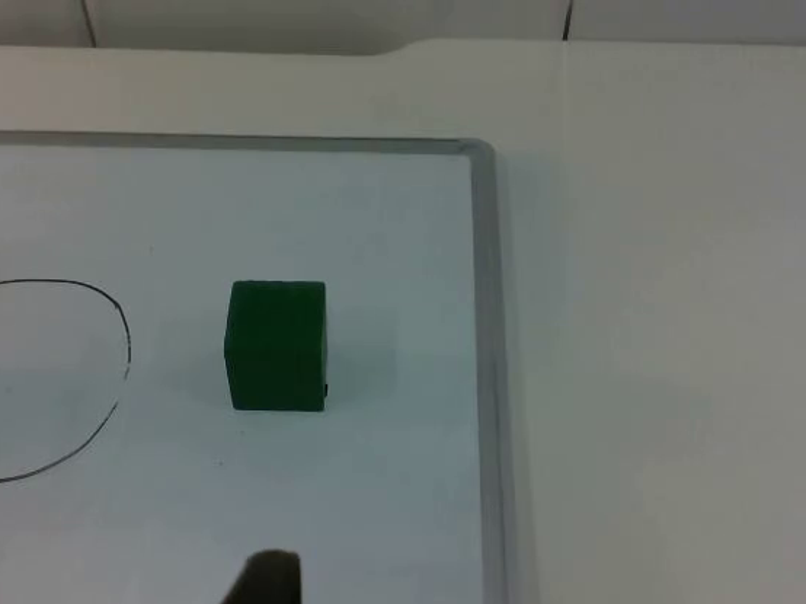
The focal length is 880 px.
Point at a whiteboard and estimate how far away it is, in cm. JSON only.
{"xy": [486, 366], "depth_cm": 48.5}
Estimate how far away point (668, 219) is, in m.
0.558
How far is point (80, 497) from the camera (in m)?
0.440
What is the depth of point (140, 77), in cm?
68.8
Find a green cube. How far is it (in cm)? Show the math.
Pixel: (278, 348)
Edges: (275, 281), (275, 411)
Size in the image = 411 - 281 = 130 px
Actual size ~ 6.8 cm
Depth = focal length * actual size / size in the image = 880 * 6.8 / 130 = 46.0 cm
